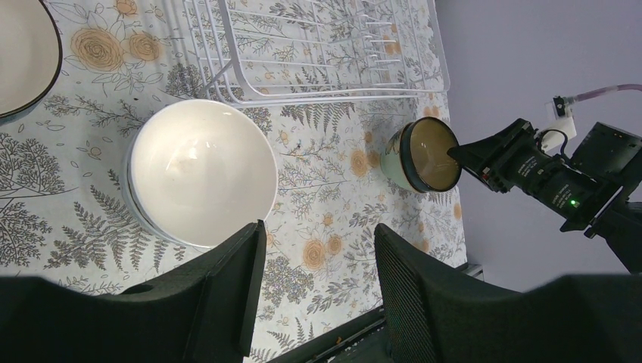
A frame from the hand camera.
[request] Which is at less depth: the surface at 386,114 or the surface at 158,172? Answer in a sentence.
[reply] When the surface at 386,114 and the surface at 158,172 are compared by distance to the camera, the closer is the surface at 158,172.
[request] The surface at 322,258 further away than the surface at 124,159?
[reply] yes
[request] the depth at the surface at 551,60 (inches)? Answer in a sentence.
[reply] Seen from the camera, the surface at 551,60 lies at a depth of 28 inches.
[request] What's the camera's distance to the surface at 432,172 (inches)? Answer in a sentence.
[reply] The camera sees the surface at 432,172 at a depth of 21 inches.
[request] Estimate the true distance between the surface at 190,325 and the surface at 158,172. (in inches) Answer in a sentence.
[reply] Measured point to point, the surface at 190,325 and the surface at 158,172 are 10 inches apart.
